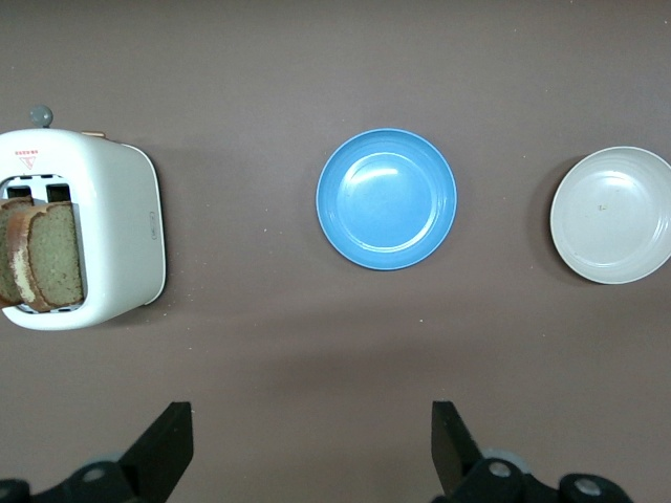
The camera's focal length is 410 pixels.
How far does the hand need to go straight ahead to be even with the white toaster seen at (108, 180)?
A. 1.007 metres
B. 0.552 metres
C. 0.303 metres
-> C.
Which way should you move, and how far in each direction, so you point directly at the white toaster seen at (108, 180)?
A. left by 0.251 metres, down by 0.121 metres
B. right by 0.251 metres, up by 0.121 metres
C. left by 0.251 metres, up by 0.121 metres
D. right by 0.251 metres, down by 0.121 metres
-> C.
